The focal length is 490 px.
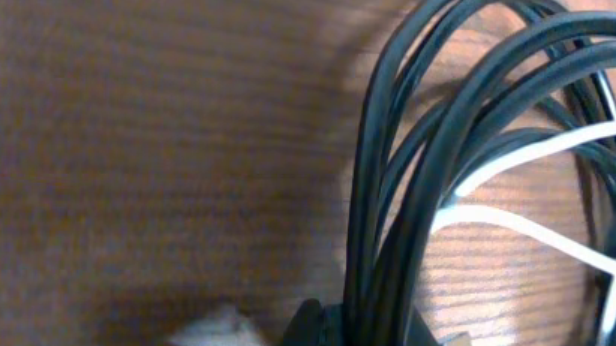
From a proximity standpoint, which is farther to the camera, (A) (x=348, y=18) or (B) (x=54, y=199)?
(A) (x=348, y=18)

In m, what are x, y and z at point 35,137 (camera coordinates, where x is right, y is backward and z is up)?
(-0.047, -0.089, 0.006)

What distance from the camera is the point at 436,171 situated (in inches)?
3.28

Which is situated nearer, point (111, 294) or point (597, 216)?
point (111, 294)

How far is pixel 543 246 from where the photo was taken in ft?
0.49

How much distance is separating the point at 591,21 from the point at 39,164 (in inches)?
4.79

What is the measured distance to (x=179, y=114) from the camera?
99 millimetres

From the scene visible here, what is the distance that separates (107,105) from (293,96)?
3.7 cm

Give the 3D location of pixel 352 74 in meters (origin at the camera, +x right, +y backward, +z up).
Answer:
(0.011, -0.115, 0.024)

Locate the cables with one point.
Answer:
(477, 111)

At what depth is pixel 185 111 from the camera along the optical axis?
99 mm

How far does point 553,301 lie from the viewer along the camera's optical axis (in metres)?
0.15

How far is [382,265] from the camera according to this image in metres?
0.08

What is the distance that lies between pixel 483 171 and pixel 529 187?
0.110 feet

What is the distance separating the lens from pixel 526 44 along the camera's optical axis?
10.0cm

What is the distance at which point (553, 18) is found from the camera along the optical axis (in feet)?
0.35

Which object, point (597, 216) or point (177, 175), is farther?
point (597, 216)

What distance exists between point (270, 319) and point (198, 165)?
0.04 m
